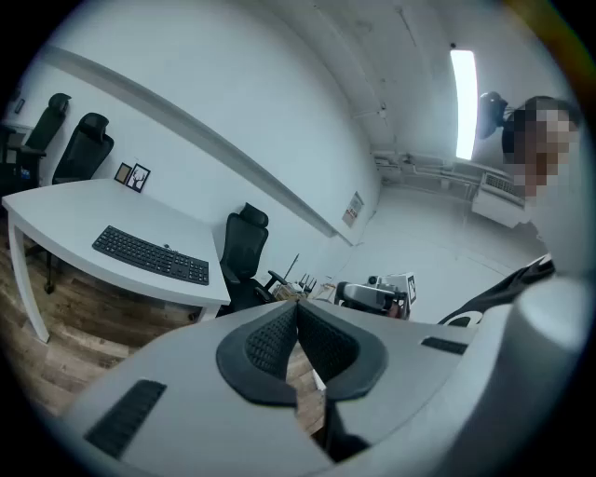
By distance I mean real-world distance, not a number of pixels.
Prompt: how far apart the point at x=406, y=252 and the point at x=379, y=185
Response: ~1.48 m

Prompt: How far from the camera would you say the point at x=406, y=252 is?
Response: 2.11 m from the camera.

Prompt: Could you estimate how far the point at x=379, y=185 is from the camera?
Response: About 2.66 m from the camera.

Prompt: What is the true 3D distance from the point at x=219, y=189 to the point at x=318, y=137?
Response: I'd say 1.20 m.

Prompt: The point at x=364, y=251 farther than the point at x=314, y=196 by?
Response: By about 0.95 m.

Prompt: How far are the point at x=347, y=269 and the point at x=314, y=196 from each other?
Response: The distance is about 1.71 m.

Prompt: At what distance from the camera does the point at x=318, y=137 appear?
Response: It's 1.39 m away.

